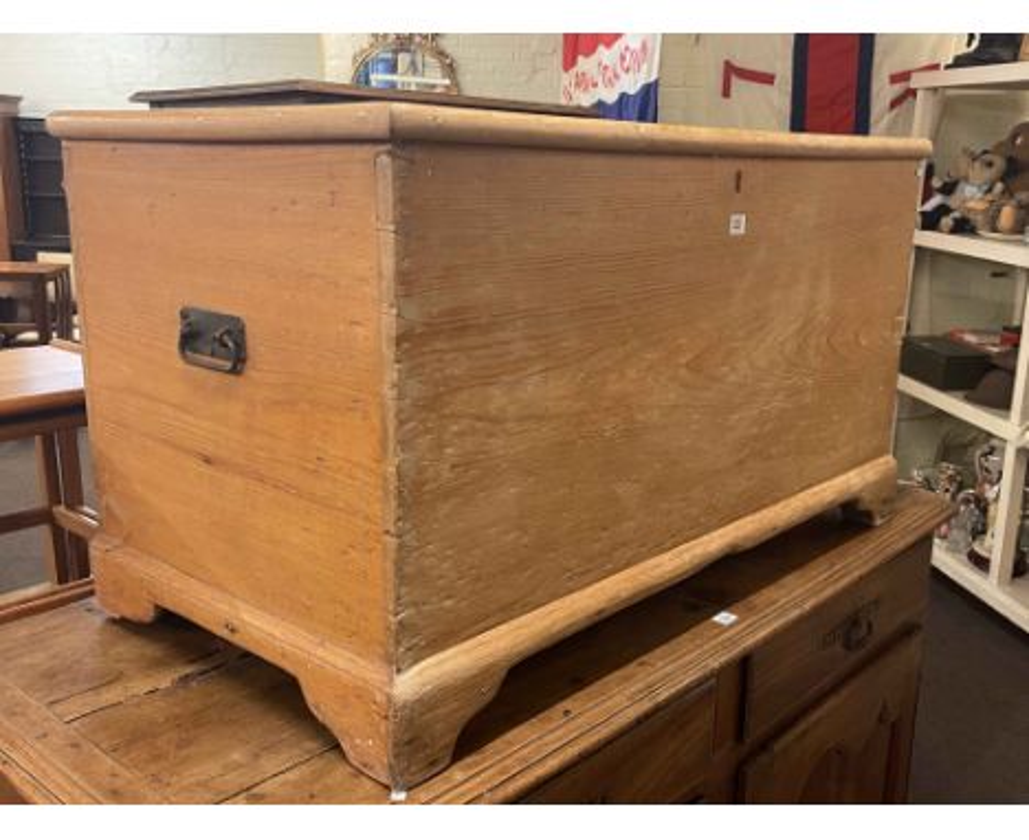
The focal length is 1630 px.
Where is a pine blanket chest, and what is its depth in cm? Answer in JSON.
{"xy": [465, 374], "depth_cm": 178.8}
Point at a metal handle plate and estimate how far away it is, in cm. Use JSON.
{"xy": [212, 339], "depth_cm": 189.5}
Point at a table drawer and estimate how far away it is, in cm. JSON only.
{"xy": [834, 640], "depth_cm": 243.4}
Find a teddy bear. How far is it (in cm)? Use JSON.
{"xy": [964, 192], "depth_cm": 458.9}
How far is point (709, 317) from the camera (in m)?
2.099
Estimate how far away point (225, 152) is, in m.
1.830
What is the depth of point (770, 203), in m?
2.154
